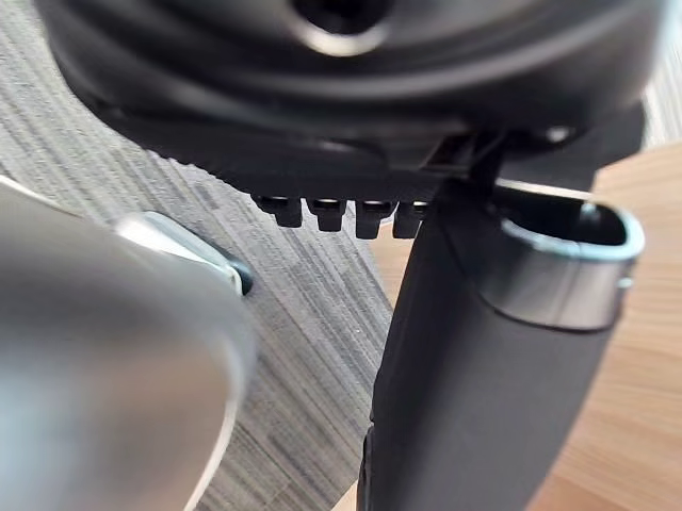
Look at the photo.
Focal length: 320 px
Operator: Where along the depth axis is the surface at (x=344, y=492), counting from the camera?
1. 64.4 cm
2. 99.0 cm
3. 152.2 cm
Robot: 1
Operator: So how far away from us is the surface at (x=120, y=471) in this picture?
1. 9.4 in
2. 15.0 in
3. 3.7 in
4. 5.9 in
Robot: 4
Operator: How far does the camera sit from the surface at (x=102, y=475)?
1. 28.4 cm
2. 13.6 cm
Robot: 2
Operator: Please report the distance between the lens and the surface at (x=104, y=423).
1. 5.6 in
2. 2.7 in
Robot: 1
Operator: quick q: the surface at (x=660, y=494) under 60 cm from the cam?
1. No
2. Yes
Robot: 2
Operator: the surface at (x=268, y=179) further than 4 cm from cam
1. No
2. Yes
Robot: 2
